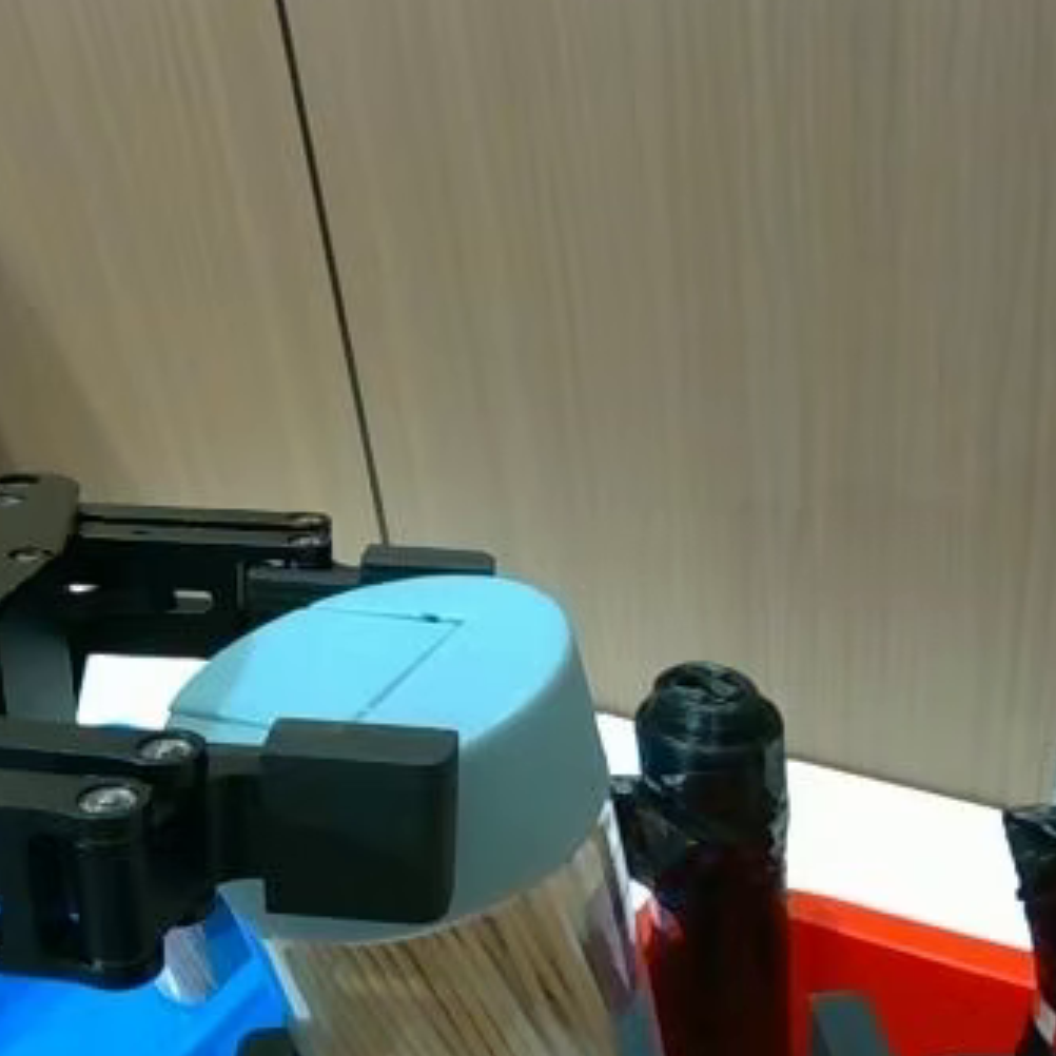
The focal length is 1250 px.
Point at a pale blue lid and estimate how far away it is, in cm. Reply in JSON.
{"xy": [447, 652], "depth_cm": 15.7}
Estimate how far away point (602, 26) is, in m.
0.468
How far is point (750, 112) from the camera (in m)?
0.452
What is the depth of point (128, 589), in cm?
18.2
